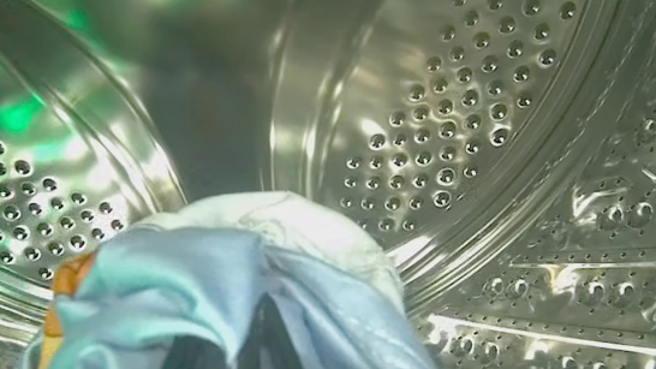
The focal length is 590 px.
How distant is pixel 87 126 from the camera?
337mm

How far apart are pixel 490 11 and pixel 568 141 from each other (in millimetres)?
91

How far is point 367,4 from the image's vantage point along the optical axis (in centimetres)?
34.1

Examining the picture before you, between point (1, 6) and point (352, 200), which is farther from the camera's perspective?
point (352, 200)

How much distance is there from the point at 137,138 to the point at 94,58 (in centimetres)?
5.3

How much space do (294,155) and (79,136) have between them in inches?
5.13

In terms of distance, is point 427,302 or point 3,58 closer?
point 3,58

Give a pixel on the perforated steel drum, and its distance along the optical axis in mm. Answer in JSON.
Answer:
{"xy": [561, 22], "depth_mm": 352}

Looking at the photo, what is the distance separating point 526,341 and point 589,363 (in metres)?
0.036

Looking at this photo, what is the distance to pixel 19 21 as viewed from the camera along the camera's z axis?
302 millimetres

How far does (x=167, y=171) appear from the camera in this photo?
0.351 meters

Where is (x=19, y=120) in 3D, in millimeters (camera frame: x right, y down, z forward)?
(-181, -38, 325)

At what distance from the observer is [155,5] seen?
0.307 metres

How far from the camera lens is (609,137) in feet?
1.156

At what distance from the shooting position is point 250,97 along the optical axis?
339 mm

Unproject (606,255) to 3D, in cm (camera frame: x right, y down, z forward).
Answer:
(14.5, 3.8, 33.1)

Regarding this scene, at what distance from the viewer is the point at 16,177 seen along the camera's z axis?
1.100 feet
